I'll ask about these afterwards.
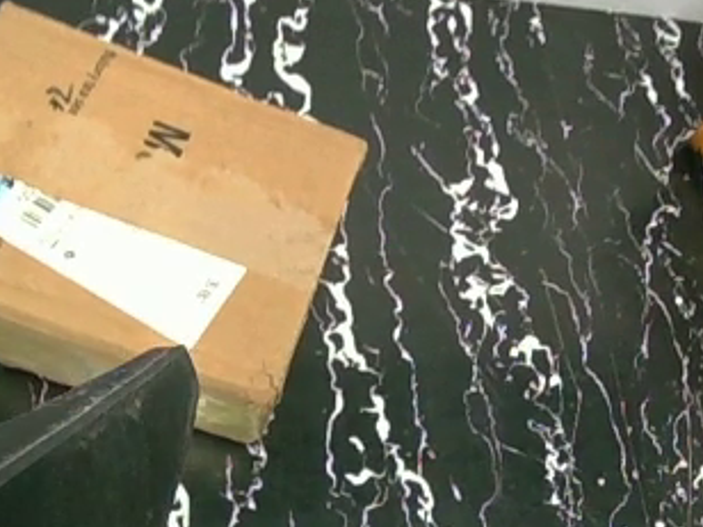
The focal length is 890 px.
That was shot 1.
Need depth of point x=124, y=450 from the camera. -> 125 mm
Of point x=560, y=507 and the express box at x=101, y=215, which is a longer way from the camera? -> point x=560, y=507
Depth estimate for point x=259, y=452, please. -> 540 mm
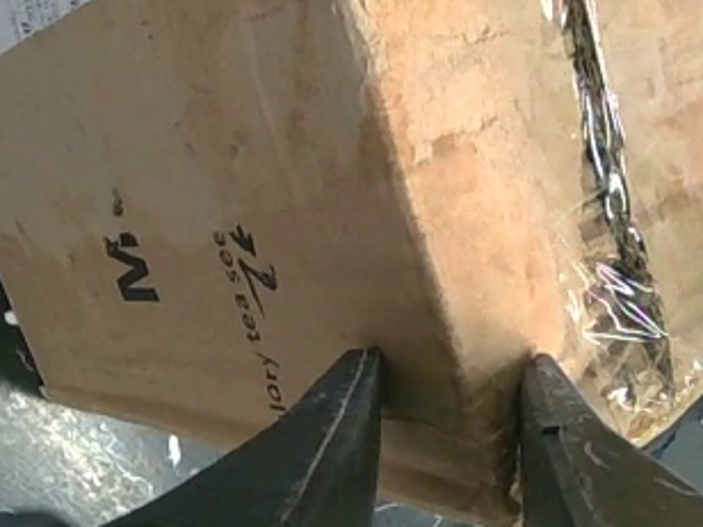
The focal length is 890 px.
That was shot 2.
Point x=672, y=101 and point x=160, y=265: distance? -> 109 mm
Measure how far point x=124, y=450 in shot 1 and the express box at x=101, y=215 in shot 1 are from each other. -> 364 mm
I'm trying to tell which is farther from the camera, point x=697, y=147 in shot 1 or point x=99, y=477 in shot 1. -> point x=697, y=147 in shot 1
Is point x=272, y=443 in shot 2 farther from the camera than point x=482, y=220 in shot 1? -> no
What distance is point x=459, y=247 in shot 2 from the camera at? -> 131 mm
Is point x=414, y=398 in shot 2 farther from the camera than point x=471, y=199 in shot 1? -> no
